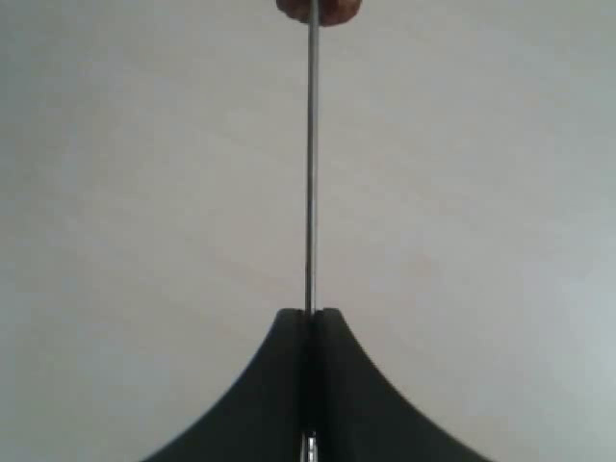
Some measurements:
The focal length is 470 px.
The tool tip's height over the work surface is 109 mm.
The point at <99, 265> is 0 mm above the work surface.
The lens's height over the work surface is 221 mm.
